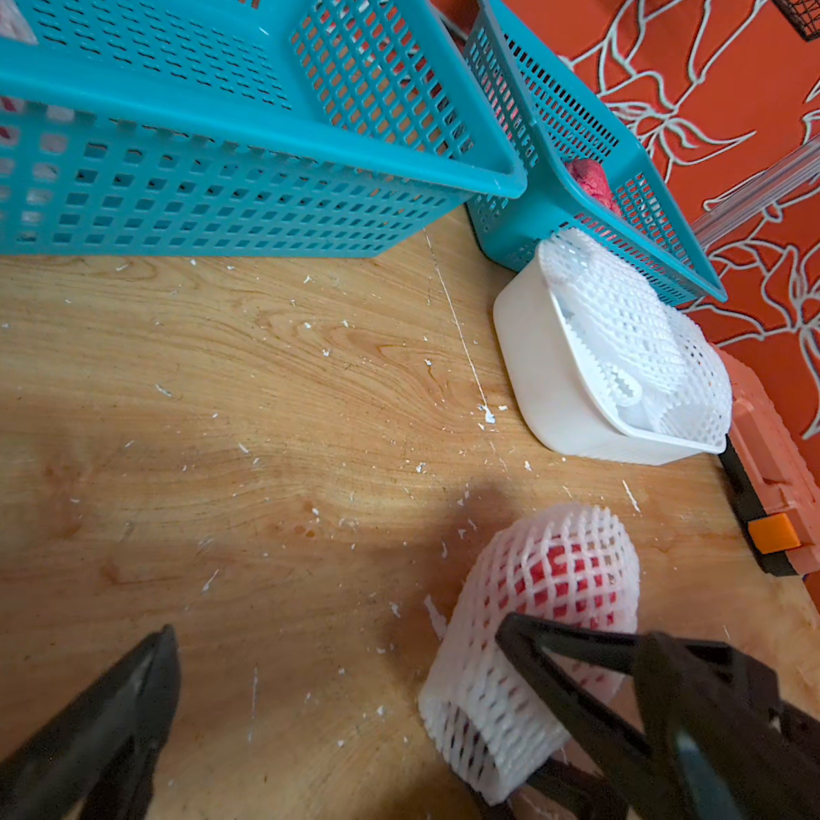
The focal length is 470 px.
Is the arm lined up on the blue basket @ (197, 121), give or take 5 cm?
No

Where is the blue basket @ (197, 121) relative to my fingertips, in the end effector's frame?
Left: 5.7 cm, then up: 9.2 cm, then forward: 7.9 cm

